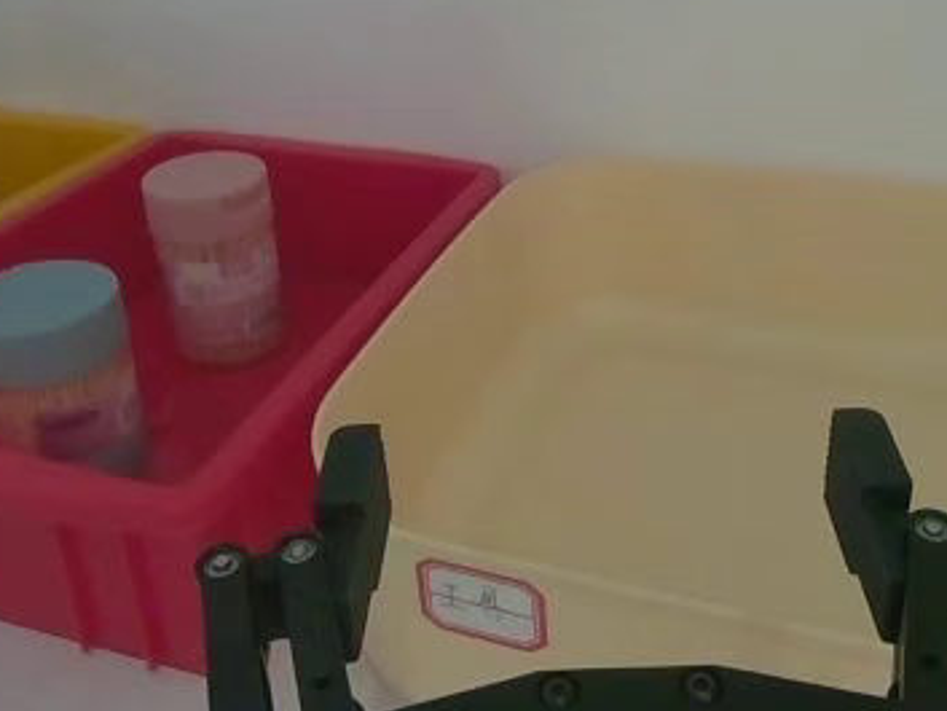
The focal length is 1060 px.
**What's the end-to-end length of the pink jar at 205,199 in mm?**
86 mm.

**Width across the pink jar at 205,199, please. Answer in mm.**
42 mm.

